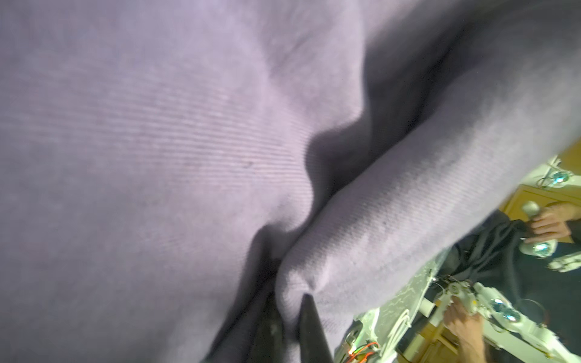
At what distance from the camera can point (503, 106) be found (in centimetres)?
6.2

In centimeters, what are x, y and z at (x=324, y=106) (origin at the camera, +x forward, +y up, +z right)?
(6.3, 2.3, 1.2)

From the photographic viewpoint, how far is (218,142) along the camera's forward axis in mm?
50

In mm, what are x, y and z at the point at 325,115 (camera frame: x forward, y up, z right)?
(67, 21, 12)

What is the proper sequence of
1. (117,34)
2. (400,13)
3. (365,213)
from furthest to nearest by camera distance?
(365,213)
(400,13)
(117,34)

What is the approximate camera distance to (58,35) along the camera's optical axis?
0.035 m

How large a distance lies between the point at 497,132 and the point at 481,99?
0.036 ft

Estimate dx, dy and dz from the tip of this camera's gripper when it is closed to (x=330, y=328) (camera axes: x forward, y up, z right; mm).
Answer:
(4, -16, 21)

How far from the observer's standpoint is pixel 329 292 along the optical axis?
8.6 cm

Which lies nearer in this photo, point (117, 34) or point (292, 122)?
point (117, 34)

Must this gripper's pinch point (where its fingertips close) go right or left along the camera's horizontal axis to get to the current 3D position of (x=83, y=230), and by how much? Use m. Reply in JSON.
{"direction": "left", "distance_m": 0.046}

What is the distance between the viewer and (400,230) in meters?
0.082

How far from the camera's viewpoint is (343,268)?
0.275ft

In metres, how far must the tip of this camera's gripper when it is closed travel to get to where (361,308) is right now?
0.040

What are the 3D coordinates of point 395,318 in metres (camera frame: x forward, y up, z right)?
(0.388, -0.242, 0.207)

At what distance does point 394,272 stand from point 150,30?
117 millimetres

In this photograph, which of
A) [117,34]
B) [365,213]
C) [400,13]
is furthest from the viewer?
[365,213]

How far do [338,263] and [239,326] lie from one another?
4.5 cm

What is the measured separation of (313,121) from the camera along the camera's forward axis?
66 millimetres

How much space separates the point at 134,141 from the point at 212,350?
78mm

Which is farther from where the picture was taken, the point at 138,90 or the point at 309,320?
the point at 309,320

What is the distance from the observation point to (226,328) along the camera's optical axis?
0.264 ft

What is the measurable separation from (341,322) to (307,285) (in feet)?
0.148

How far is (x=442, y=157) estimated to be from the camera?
68 millimetres

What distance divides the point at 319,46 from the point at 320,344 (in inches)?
3.20

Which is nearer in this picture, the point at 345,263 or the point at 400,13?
the point at 400,13
